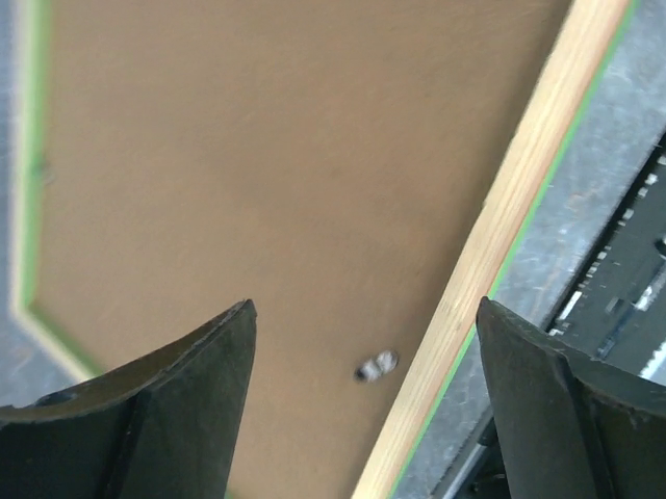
From the look of it, the point at (158,422) is 81 mm from the camera.
Looking at the point at (620,345) and the point at (97,396), what sits nearer the lens is the point at (97,396).
Seen from the camera, the point at (565,167) lies at a depth of 350 mm.
